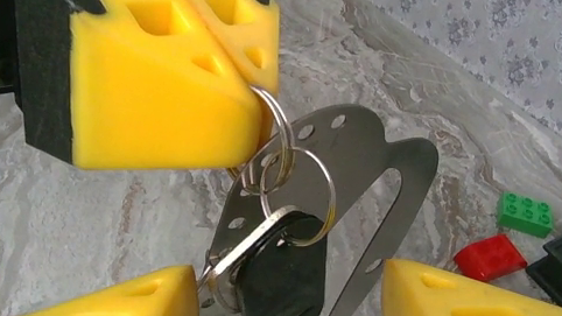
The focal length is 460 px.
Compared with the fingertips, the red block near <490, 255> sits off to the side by 19.2cm right.
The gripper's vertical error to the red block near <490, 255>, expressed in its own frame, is 23.0cm down.
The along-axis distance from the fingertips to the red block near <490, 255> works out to 25.6cm.
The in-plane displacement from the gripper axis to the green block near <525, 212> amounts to 24.7cm right and 21.9cm down.
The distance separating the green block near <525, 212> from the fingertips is 44.9cm.
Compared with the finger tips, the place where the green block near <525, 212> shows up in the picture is higher.
